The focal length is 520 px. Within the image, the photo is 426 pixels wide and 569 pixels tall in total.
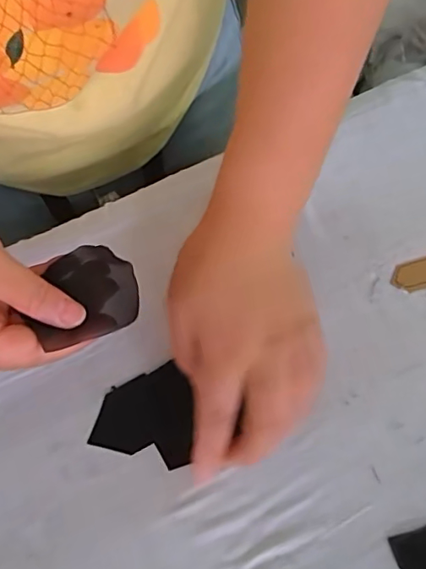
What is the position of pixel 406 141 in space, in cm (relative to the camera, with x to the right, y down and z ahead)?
(14.5, -10.8, 38.4)

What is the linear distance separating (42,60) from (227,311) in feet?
0.49

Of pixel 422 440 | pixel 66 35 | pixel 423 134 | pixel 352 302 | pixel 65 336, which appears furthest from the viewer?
pixel 423 134

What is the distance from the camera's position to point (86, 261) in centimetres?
30.7

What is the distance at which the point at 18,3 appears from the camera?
0.670 ft

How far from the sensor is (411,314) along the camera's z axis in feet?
1.10

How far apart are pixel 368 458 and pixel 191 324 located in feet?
0.43

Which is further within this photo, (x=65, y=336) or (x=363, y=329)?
(x=363, y=329)

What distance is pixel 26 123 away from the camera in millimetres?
294

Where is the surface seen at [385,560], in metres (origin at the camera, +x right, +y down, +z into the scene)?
(0.091, 0.146, 0.283)

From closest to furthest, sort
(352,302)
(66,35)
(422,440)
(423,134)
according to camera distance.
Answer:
(66,35), (422,440), (352,302), (423,134)

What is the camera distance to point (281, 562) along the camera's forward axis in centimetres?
28.7

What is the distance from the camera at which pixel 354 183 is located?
14.33 inches

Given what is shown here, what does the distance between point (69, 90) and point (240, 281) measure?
144 mm

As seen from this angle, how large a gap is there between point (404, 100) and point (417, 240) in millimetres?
122

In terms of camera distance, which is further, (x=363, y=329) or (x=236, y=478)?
(x=363, y=329)

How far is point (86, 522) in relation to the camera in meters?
0.30

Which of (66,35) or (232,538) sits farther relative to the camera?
(232,538)

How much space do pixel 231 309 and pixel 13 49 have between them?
0.508ft

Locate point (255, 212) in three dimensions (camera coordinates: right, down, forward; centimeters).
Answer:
(2.2, -3.8, 27.1)

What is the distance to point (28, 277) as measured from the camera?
0.27 m

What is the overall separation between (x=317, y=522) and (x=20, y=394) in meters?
0.19

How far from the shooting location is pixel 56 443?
0.32 metres
